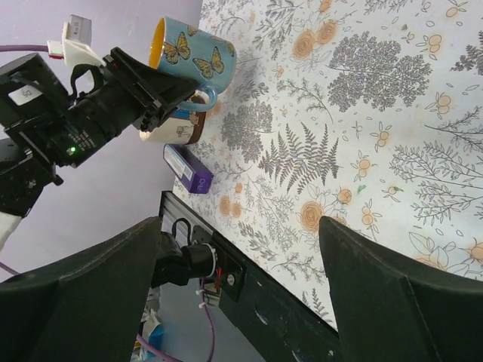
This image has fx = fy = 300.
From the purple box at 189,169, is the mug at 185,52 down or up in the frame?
up
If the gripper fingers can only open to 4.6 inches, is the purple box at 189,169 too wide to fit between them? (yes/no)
No
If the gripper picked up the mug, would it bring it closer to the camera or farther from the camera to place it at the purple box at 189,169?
farther
